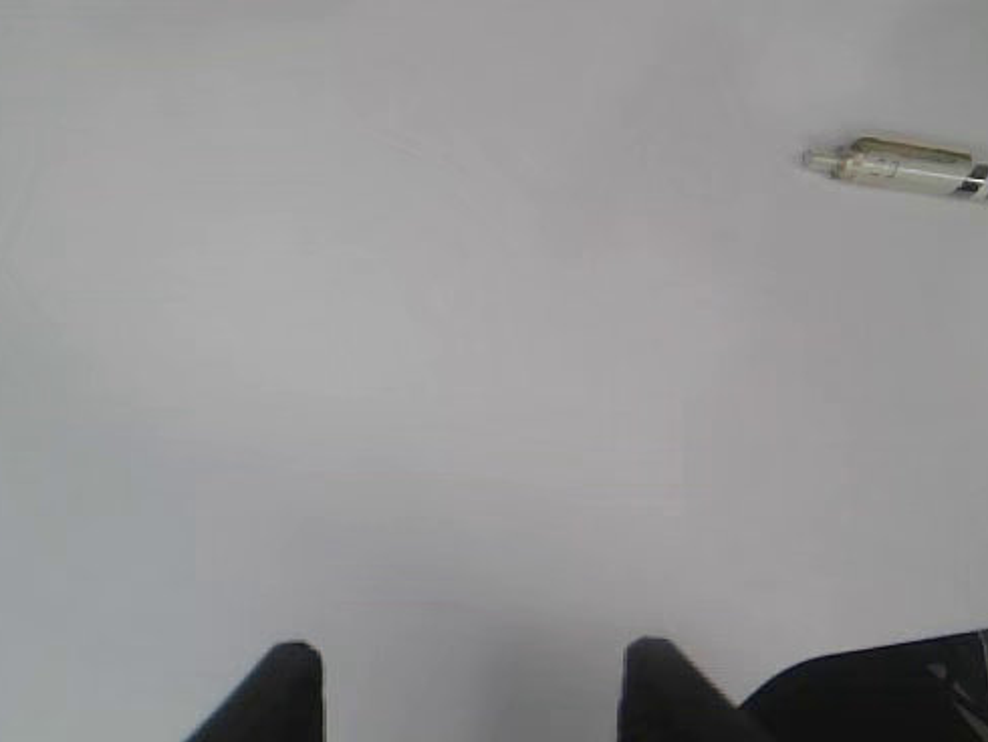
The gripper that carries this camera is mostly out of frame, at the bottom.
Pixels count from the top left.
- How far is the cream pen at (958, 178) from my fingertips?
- 12.1 inches
